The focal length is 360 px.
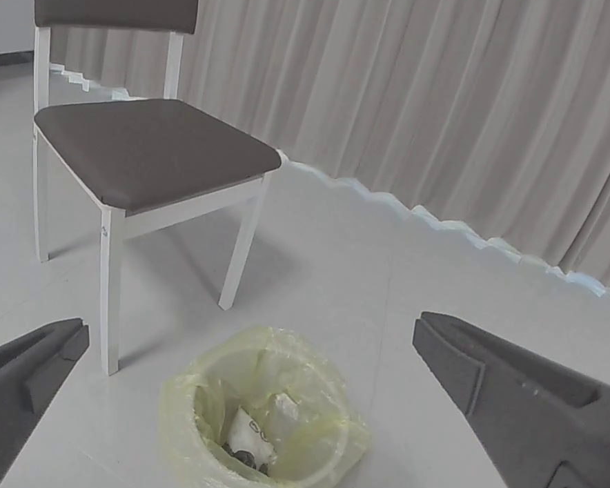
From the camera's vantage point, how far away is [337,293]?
1117mm

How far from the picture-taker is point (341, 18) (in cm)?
137.3

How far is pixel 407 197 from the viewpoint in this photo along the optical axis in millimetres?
1712

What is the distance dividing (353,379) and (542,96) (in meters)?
1.363

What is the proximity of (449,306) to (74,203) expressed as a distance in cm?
129.2

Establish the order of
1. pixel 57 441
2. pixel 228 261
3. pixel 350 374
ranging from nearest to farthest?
pixel 57 441 → pixel 350 374 → pixel 228 261

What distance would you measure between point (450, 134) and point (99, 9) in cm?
144.1

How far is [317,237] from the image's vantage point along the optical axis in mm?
1336

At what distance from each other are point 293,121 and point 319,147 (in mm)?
182

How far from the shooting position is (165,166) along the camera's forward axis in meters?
0.516

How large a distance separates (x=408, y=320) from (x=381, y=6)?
4.065ft

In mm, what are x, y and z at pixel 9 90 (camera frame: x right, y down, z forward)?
(-1643, -776, 1435)

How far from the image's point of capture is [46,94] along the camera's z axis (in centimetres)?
54.9

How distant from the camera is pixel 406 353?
1.007m

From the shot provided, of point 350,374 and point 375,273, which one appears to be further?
point 375,273

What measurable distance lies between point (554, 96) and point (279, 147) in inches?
51.54

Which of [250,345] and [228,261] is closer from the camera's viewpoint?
[250,345]

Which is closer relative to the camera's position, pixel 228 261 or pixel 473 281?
pixel 228 261

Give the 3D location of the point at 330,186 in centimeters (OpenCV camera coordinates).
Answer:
(12.8, -27.1, 172.7)

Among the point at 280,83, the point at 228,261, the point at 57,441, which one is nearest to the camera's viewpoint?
the point at 57,441

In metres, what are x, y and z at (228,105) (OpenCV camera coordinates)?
(-0.389, -0.710, 1.736)

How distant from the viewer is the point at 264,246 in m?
1.188

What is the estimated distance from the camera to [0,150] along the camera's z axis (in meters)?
1.033
